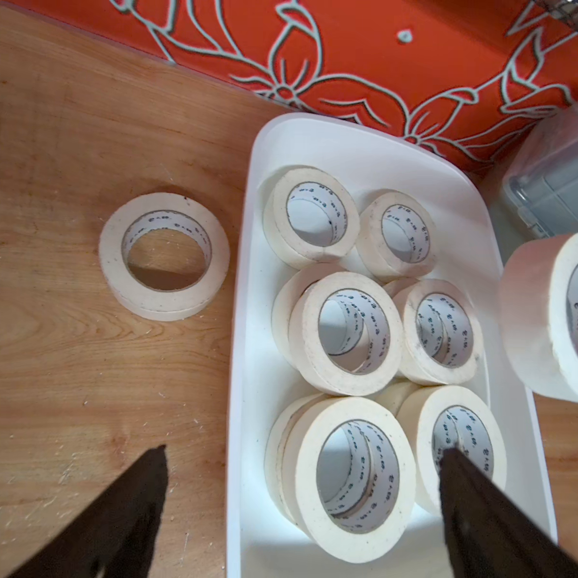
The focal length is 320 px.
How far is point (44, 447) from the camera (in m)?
0.26
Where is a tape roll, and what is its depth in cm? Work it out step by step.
Position in the image: (565, 275)
Edges: (568, 235), (568, 400)
Size in pixels = 400 - 235 = 165 px
True size ≈ 11.0 cm
Distance = focal length · true size / size in pixels = 320 · 11.0 / 165 = 21.3 cm
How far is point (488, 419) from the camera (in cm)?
34.1
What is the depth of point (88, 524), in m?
0.07
